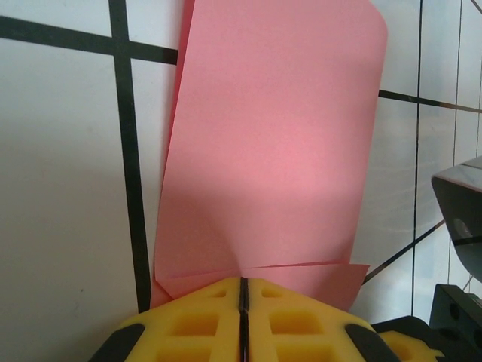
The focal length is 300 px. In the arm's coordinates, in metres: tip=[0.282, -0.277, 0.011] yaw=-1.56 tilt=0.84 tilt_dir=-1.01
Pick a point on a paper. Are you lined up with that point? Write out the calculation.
Paper: pixel (273, 113)
Going straight down, the gripper lands at: (234, 287)
Error right in the image ≈ 0.018 m
Error up in the image ≈ 0.057 m
Image right, in the arm's axes = (cos(yaw), sin(yaw)) = (cos(-1.56), sin(-1.56)) = (0.011, -1.000)
Image up, in the arm's axes = (-sin(yaw), cos(yaw)) = (1.000, 0.011)
Move = error right × image right + error up × image up = 0.018 × (0.011, -1.000) + 0.057 × (1.000, 0.011) = (0.057, -0.017) m
Target = tip + move = (0.282, -0.277) + (0.057, -0.017) = (0.339, -0.294) m
Length of the move = √(0.057² + (-0.017)²) = 0.059 m
Lined up (within 0.02 m)? 0.059 ≥ 0.02, so no
